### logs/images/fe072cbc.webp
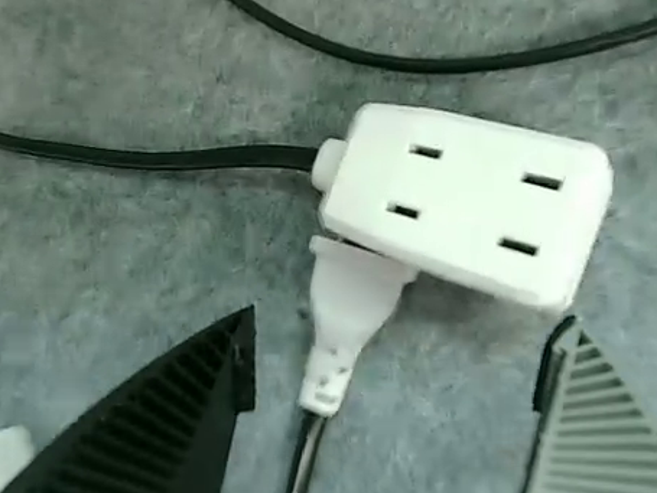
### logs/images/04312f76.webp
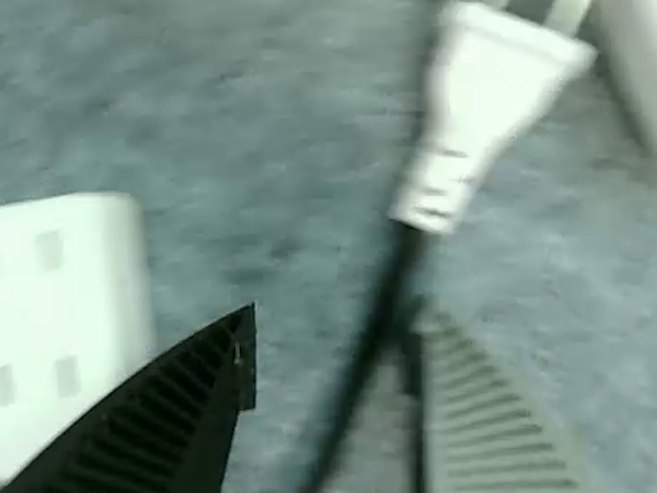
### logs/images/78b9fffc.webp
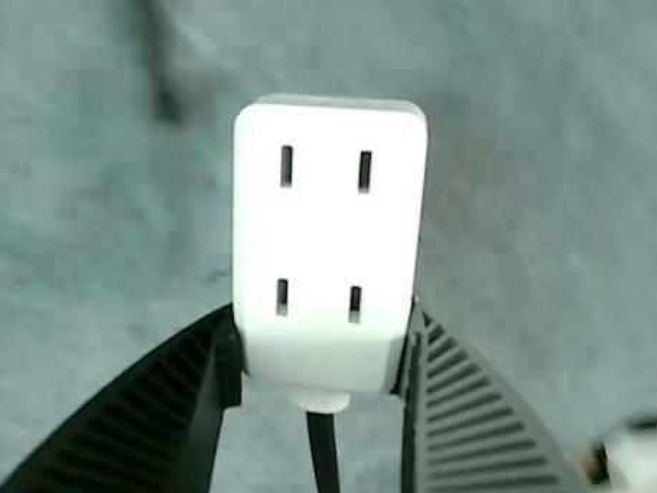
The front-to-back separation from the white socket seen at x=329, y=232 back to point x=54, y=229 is 0.035m.
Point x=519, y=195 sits 0.176m from the camera.
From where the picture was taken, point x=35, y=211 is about 0.148m away.
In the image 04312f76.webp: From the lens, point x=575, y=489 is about 0.087m away.
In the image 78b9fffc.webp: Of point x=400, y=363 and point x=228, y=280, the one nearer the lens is point x=400, y=363.
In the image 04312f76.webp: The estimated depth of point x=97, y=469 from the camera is 0.087m.
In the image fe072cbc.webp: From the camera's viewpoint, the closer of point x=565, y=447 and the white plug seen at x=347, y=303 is point x=565, y=447.
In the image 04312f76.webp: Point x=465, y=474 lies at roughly 0.087m from the camera.
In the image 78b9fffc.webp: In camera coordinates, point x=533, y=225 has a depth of 0.184m.
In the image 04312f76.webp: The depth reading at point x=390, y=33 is 0.143m.
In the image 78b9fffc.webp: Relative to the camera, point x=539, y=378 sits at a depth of 0.231m.
